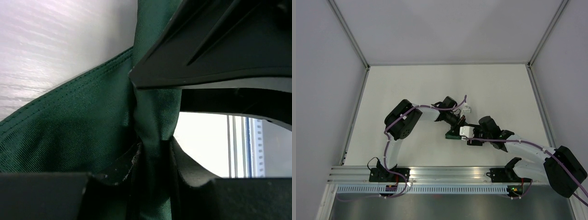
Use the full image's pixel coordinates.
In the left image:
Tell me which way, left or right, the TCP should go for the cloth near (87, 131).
Should be left.

